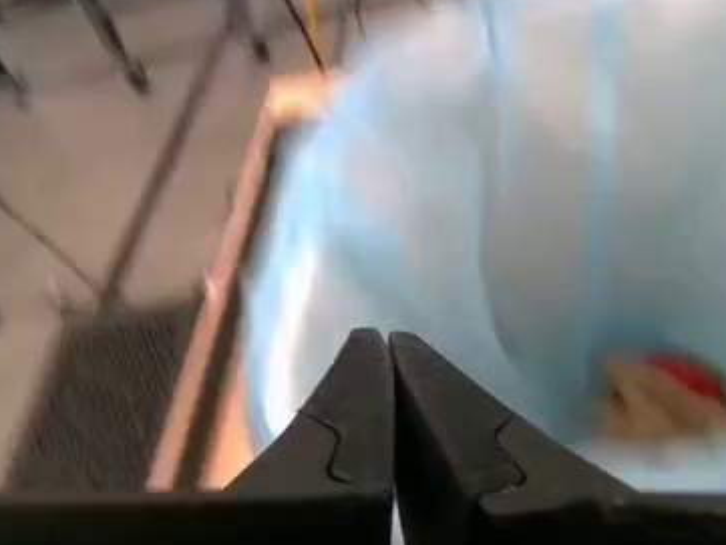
Does point (115, 346) appear closer to the camera than point (29, 177) in this picture?
A. Yes
B. No
Answer: A
Which sits closer to the camera, point (139, 310) or point (127, 39), in this frame?
A. point (139, 310)
B. point (127, 39)
Answer: A
What is the depth value of point (117, 216)?
A. 224.3 cm
B. 128.8 cm
Answer: A
